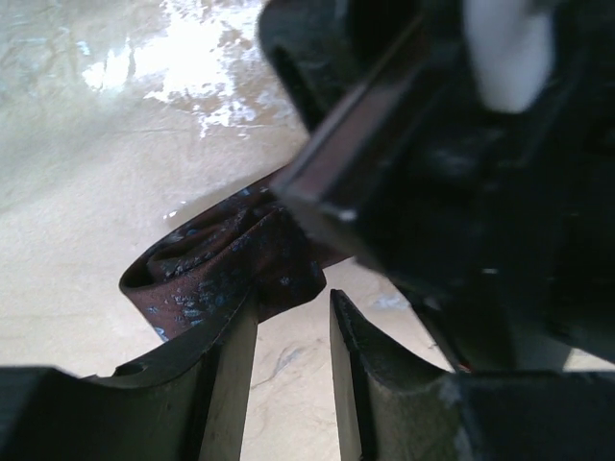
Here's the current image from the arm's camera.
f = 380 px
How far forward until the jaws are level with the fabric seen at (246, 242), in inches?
0.4 inches

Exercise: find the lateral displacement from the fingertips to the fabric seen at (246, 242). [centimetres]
left 1.6 centimetres

